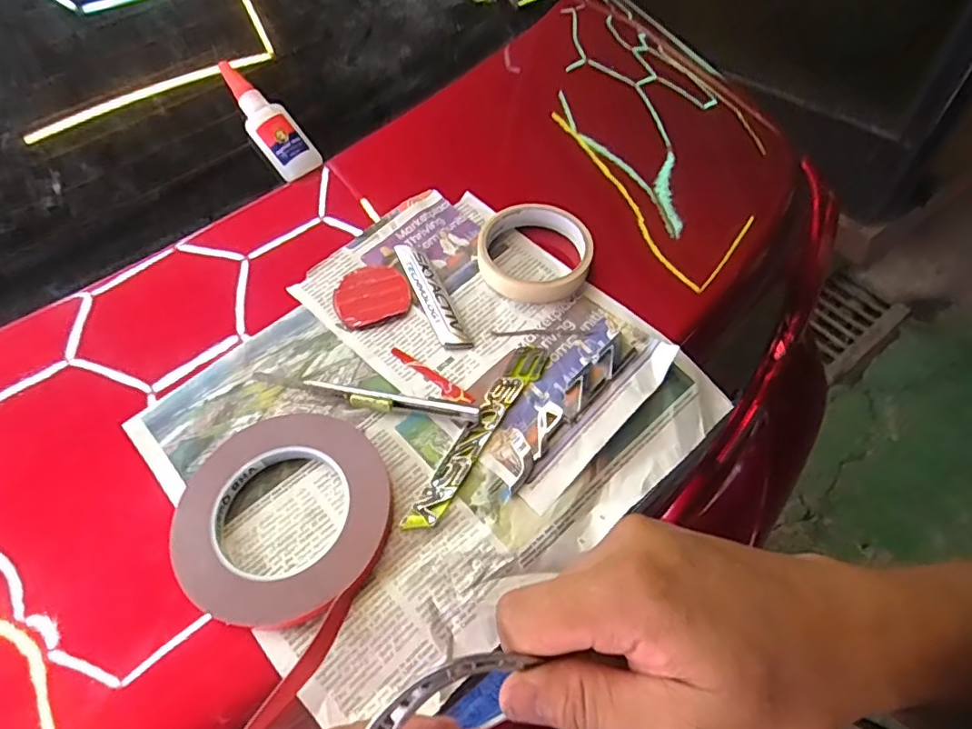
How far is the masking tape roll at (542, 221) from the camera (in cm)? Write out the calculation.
Endpoints: (477, 253), (594, 253)
Real span ≈ 9.1 cm
Apparent span = 594 - 477 = 117 px
Focal length ≈ 560 px
Distance from the camera = focal length · real span / apparent span = 560 · 9.1 / 117 = 43.6 cm
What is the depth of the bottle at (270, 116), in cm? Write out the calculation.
Endpoints: (219, 62), (307, 174)
Real span ≈ 12.5 cm
Apparent span = √((307 - 219)² + (174 - 62)²) = 142 px
Distance from the camera = focal length · real span / apparent span = 560 · 12.5 / 142 = 49.3 cm
